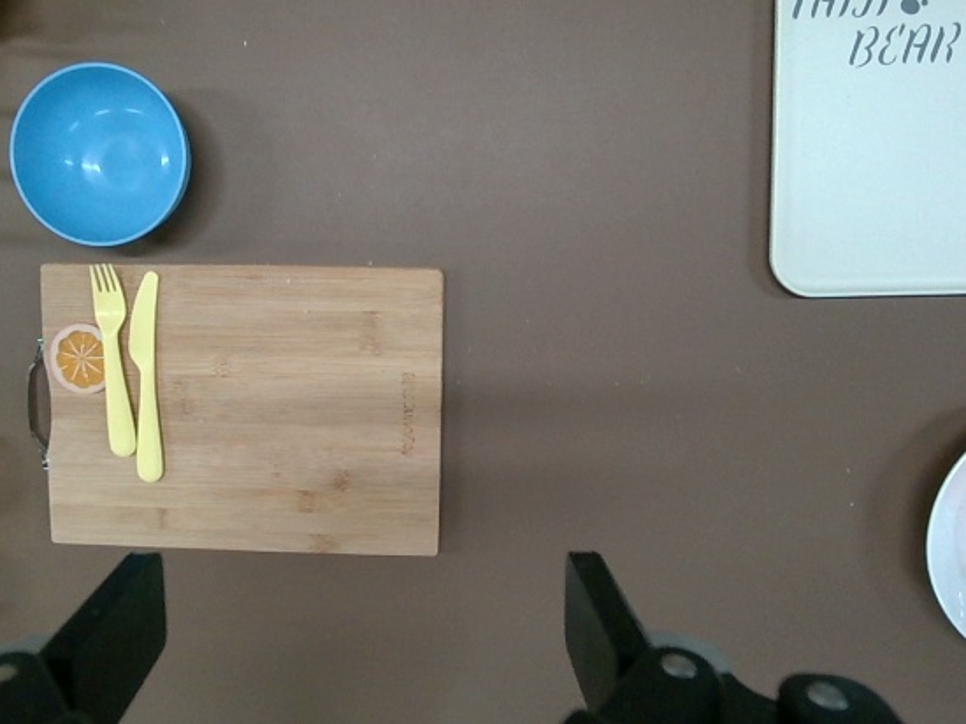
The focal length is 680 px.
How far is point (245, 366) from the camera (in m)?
0.56
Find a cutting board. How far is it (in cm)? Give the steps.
Pixel: (301, 373)
Endpoints: (51, 404), (439, 412)
Apparent span = sqrt((439 - 51)^2 + (412 - 404)^2) = 388 px
Real span ≈ 32.4 cm
Distance = focal length * real span / apparent span = 680 * 32.4 / 388 = 56.8 cm
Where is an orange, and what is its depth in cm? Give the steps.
Pixel: (78, 345)
Endpoints: (74, 326), (77, 392)
Apparent span = sqrt((77 - 74)^2 + (392 - 326)^2) = 66 px
Real span ≈ 5.6 cm
Distance = focal length * real span / apparent span = 680 * 5.6 / 66 = 57.7 cm
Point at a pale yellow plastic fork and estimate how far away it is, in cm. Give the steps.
Pixel: (109, 303)
Endpoints: (105, 264), (124, 456)
Apparent span = sqrt((124 - 105)^2 + (456 - 264)^2) = 193 px
Real span ≈ 16.0 cm
Distance = focal length * real span / apparent span = 680 * 16.0 / 193 = 56.4 cm
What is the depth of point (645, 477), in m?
0.57
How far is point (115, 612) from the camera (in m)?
0.13
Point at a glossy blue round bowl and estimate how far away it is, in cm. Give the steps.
Pixel: (97, 139)
Endpoints: (100, 64), (100, 245)
Apparent span = 245 - 64 = 181 px
Real span ≈ 13.5 cm
Distance = focal length * real span / apparent span = 680 * 13.5 / 181 = 50.7 cm
